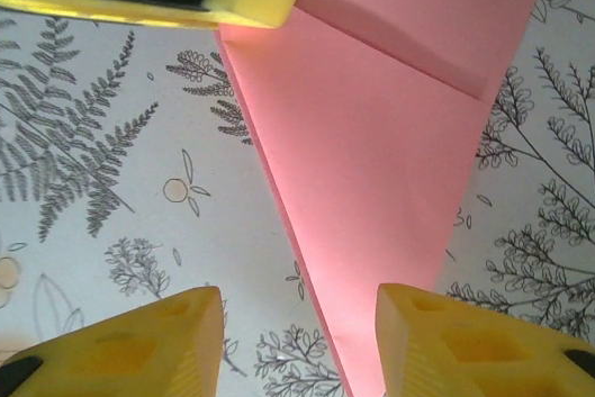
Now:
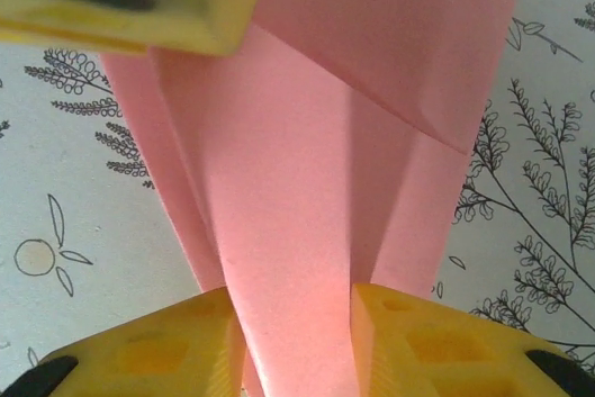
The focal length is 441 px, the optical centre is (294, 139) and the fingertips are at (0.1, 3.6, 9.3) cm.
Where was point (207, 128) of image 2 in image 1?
[270, 93]
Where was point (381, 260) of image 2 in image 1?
[415, 195]
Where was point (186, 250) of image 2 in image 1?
[270, 186]
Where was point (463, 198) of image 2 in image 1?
[490, 148]
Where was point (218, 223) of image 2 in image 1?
[282, 166]
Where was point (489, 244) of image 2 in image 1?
[514, 186]
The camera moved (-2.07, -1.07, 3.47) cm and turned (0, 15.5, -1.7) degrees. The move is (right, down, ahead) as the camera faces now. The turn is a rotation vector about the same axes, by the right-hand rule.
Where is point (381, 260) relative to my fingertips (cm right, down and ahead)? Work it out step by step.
In image 1: (415, 195)
Lens distortion: small
With the camera's turn undone = (415, 195) rotated by (0, -15.5, 1.7) degrees = (291, 195)
Parallax in x = 291 − 381 = -90 px
Pixels from centre = 291 − 294 = -3 px
Depth = (focal length × move right − pixels from centre × move ahead) ÷ parallax = (441 × (-2.07) − (-3) × 3.47) ÷ (-90) = (-912.87 − (-10.41)) ÷ (-90) = -902.46 ÷ (-90) = 10.0 cm
Right of the camera = (x − centre x) × depth ÷ focal length = (381 − 294) × 10.0 ÷ 441 = 2.0 cm
Down from the camera = (y − centre y) × depth ÷ focal length = (260 − 139) × 10.0 ÷ 441 = 2.7 cm
From the fingertips = (right, down, depth) − fingertips = (2.0, 2.7, 10.0) − (0.1, 3.6, 9.3) = (1.9, -0.9, 0.7) cm
Would the fingertips close on that exact spot? maybe
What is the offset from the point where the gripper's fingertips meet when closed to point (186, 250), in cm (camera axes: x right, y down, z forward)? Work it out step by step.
In image 1: (270, 186)
Lens distortion: small
With the camera's turn undone = (270, 186) rotated by (0, -15.5, 1.7) degrees = (144, 186)
Parallax in y = 186 − 250 = -64 px
Pixels from centre = 186 − 139 = 47 px
Depth = (focal length × move down − pixels from centre × move ahead) ÷ parallax = (441 × (-1.07) − 47 × 3.47) ÷ (-64) = (-471.87 − 163.09) ÷ (-64) = -634.96 ÷ (-64) = 9.9 cm
Right of the camera = (x − centre x) × depth ÷ focal length = (186 − 294) × 9.9 ÷ 441 = -2.4 cm
Down from the camera = (y − centre y) × depth ÷ focal length = (250 − 139) × 9.9 ÷ 441 = 2.5 cm
From the fingertips = (right, down, depth) − fingertips = (-2.4, 2.5, 9.9) − (0.1, 3.6, 9.3) = (-2.5, -1.1, 0.6) cm
Would the fingertips close on that exact spot? maybe
